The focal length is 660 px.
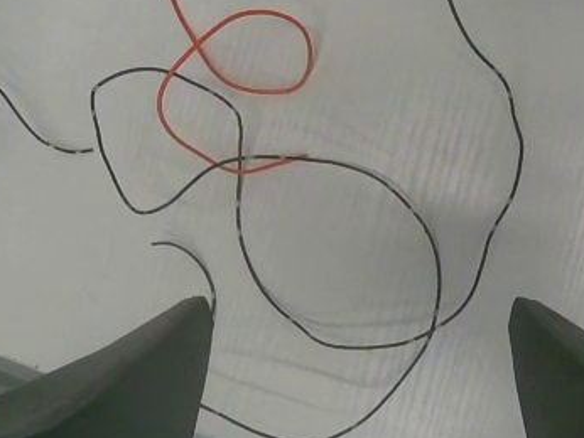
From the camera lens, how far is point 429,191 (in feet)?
0.919

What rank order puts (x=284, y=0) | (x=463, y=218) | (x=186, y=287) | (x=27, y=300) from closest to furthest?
(x=463, y=218)
(x=284, y=0)
(x=186, y=287)
(x=27, y=300)

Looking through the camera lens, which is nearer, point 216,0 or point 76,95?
point 216,0

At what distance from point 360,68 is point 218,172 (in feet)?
0.265

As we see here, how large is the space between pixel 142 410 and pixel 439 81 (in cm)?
21.0

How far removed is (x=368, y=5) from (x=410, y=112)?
0.049m

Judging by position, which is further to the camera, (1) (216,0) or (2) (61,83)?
(2) (61,83)

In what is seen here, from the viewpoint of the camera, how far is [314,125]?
0.967 feet

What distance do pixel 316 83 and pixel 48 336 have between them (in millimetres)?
186

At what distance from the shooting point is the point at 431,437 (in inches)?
11.23

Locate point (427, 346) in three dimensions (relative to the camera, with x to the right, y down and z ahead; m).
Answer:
(0.060, 0.056, 0.283)

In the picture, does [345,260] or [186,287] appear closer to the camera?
[345,260]

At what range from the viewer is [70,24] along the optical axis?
33.1cm

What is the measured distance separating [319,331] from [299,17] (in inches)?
5.52

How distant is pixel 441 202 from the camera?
0.279 m

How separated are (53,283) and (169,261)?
2.58 inches

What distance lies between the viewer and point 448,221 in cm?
27.8

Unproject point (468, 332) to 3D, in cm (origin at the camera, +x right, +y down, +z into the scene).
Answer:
(7.6, 4.9, 27.8)

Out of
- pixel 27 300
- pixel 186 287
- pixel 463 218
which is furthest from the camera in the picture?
pixel 27 300

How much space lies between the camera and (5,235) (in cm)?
34.9

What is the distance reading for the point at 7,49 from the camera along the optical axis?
34.2cm

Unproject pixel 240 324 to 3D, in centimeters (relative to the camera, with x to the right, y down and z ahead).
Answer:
(-2.3, 4.9, 31.1)

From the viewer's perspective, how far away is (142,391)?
106 millimetres
